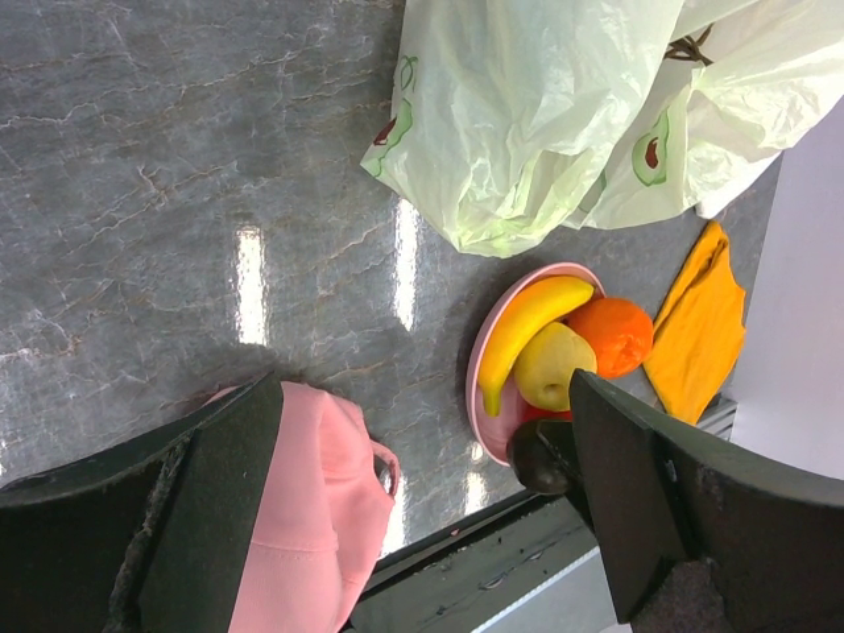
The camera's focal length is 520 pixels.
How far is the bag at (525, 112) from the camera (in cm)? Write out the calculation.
Real span ≈ 13.6 cm
Edges: (395, 76), (619, 139)
Span in the image = sqrt((619 - 395)^2 + (139 - 76)^2) = 233 px
Distance from the camera = focal length * real span / span in the image = 520 * 13.6 / 233 = 30.4 cm
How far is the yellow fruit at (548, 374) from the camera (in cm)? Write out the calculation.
Real span ≈ 7.3 cm
Edges: (529, 403), (577, 333)
Span in the image = sqrt((577 - 529)^2 + (403 - 333)^2) = 85 px
Distance from the camera = focal length * real span / span in the image = 520 * 7.3 / 85 = 44.7 cm
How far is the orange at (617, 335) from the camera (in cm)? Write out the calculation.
Real span ≈ 7.5 cm
Edges: (596, 300), (636, 367)
Span in the image = sqrt((636 - 596)^2 + (367 - 300)^2) = 78 px
Distance from the camera = focal length * real span / span in the image = 520 * 7.5 / 78 = 50.0 cm
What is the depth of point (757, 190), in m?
0.775
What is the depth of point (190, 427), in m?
0.099
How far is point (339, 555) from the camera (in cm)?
37.4
